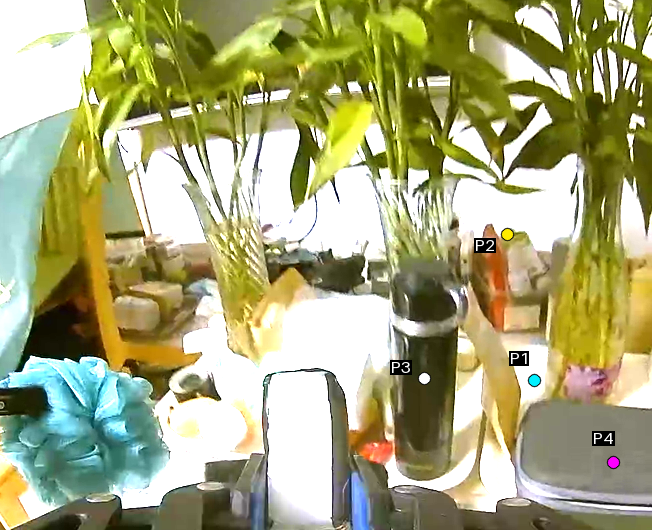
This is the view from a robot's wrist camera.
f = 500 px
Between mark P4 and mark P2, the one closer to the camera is mark P4.
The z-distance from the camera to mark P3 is 0.464 m.
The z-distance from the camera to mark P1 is 0.651 m.
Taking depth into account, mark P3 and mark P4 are 0.206 m apart.
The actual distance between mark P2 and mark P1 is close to 0.341 m.
